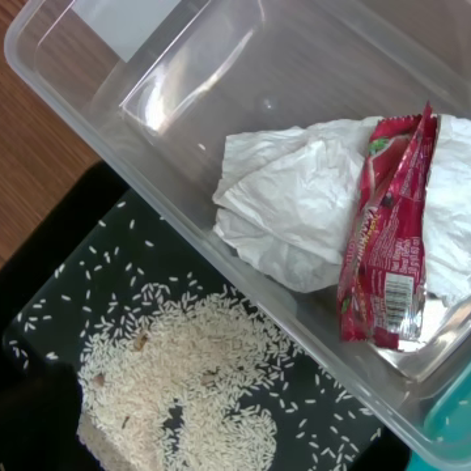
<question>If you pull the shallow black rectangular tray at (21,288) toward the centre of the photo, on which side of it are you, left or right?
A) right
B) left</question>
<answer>A)</answer>
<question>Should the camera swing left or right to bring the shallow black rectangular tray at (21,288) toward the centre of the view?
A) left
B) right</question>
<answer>A)</answer>
